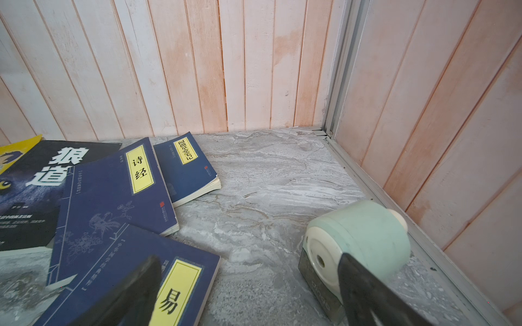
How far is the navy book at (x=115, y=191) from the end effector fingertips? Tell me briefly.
Distance is 0.266 meters.
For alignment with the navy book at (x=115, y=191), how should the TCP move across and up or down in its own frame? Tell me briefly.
Move 0.202 meters to the left and 0.071 meters down.
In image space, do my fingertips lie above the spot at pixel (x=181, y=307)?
Yes.
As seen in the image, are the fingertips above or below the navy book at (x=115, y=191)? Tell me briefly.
In the image, the fingertips are below the navy book at (x=115, y=191).
